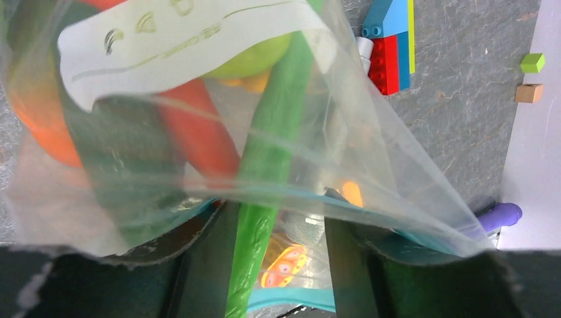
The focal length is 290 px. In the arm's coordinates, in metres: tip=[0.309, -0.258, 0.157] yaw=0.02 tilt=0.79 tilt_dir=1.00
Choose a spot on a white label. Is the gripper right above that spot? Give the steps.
White label: at (153, 43)
Spot straight below the gripper: (208, 146)
Gap right in the image ~ -0.040 m
Gap up in the image ~ 0.088 m
Image right, in the arm's axes = (cos(yaw), sin(yaw)) = (cos(0.02), sin(0.02)) = (1.000, 0.020)
Image up, in the arm's axes = (-sin(yaw), cos(yaw)) = (-0.020, 1.000)
Move = gap right * image right + gap up * image up = -0.040 * (1.000, 0.020) + 0.088 * (-0.020, 1.000) = (-0.042, 0.087) m
Goal = tip + move = (0.309, -0.258) + (-0.042, 0.087) = (0.267, -0.171) m
Distance to move = sqrt((-0.042)**2 + 0.087**2) = 0.097 m
Lined up (within 0.02 m)? 0.097 >= 0.02, so no
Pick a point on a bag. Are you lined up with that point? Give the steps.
Bag: at (190, 102)
Spot straight below the gripper: (208, 146)
Gap right in the image ~ -0.018 m
Gap up in the image ~ 0.042 m
Image right, in the arm's axes = (cos(yaw), sin(yaw)) = (cos(0.02), sin(0.02)) = (1.000, 0.020)
Image up, in the arm's axes = (-sin(yaw), cos(yaw)) = (-0.020, 1.000)
Move = gap right * image right + gap up * image up = -0.018 * (1.000, 0.020) + 0.042 * (-0.020, 1.000) = (-0.019, 0.042) m
Goal = tip + move = (0.309, -0.258) + (-0.019, 0.042) = (0.290, -0.216) m
Distance to move = sqrt((-0.019)**2 + 0.042**2) = 0.046 m
Lined up (within 0.02 m)? 0.046 >= 0.02, so no
